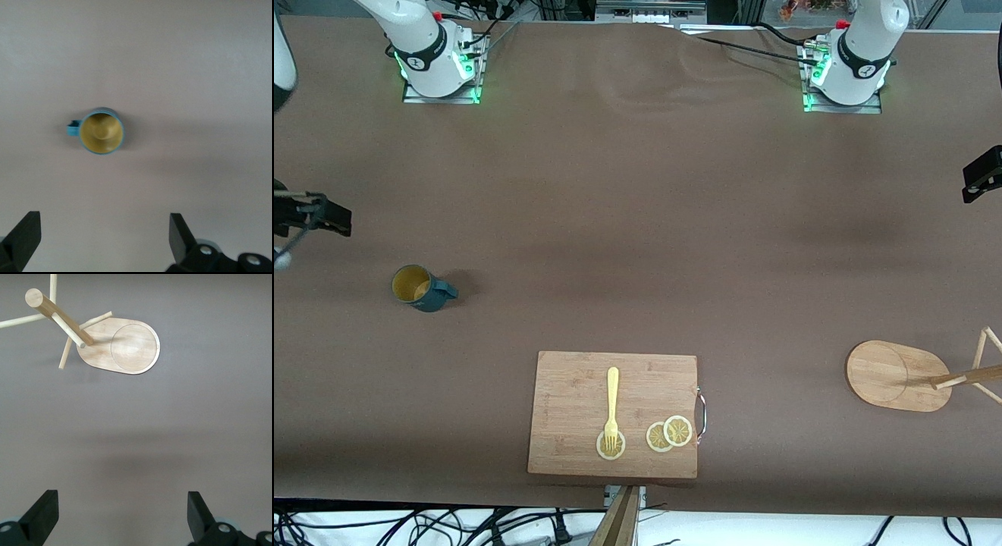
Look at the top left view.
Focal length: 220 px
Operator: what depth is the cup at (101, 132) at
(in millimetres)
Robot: ~488 mm
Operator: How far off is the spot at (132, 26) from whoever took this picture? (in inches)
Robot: ~17.5 in
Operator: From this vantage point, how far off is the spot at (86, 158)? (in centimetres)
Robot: ~50.4 cm
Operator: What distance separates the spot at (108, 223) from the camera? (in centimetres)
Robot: ~54.9 cm
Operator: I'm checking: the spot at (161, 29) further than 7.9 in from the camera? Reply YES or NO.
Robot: YES
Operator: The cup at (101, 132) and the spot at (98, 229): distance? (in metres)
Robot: ~0.254 m
